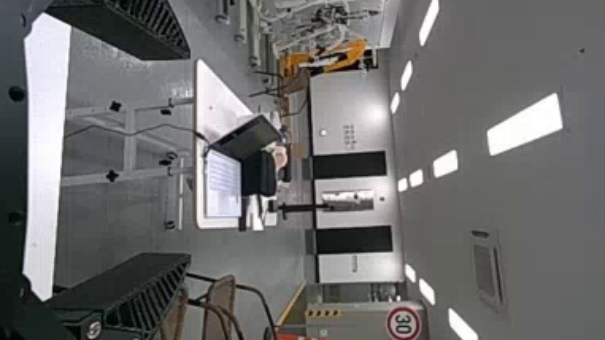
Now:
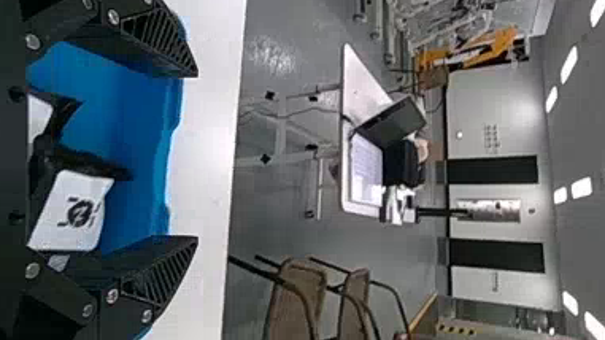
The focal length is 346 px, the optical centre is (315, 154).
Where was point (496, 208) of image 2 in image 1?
[354, 199]
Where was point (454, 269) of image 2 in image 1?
[321, 257]
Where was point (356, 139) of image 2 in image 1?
[211, 154]
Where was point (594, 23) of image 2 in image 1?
[422, 43]
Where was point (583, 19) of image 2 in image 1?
[415, 39]
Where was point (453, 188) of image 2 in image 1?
[318, 182]
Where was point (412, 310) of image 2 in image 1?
[280, 305]
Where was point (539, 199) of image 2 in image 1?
[387, 188]
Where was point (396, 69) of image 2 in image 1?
[261, 71]
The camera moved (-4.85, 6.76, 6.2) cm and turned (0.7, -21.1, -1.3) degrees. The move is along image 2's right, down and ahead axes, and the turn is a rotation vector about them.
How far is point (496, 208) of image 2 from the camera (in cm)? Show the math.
Same point in image 1: (354, 199)
Lens distortion: small
Without the rotation = (354, 199) rotated by (-0.7, 21.1, 1.3) degrees = (494, 212)
Disparity in y = 212 - 208 = 4 px, too small to triangulate
Estimated depth ~ 785.7 cm
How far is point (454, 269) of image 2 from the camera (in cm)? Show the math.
Same point in image 1: (321, 257)
Lens distortion: small
Without the rotation = (321, 257) rotated by (-0.7, 21.1, 1.3) degrees = (453, 272)
Disparity in y = 272 - 269 = 3 px, too small to triangulate
Estimated depth ~ 807.3 cm
